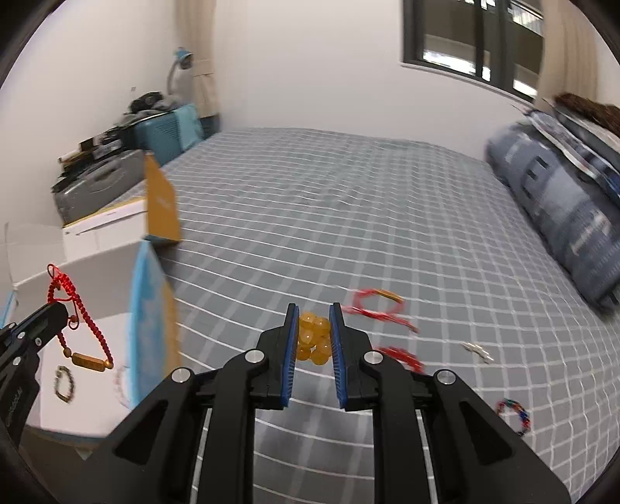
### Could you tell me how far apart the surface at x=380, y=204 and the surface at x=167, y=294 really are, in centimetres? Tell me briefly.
Taking depth into account, the surface at x=380, y=204 and the surface at x=167, y=294 are 52.1 cm apart.

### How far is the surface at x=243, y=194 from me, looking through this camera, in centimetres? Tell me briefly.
From the lens, the surface at x=243, y=194 is about 62.7 cm away.

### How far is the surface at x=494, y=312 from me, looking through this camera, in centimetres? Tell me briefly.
The camera is separated from the surface at x=494, y=312 by 30.5 cm.

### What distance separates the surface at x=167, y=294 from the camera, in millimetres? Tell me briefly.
The camera is separated from the surface at x=167, y=294 by 276 mm.

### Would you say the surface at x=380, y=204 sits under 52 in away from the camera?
yes

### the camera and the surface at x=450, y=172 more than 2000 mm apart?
no

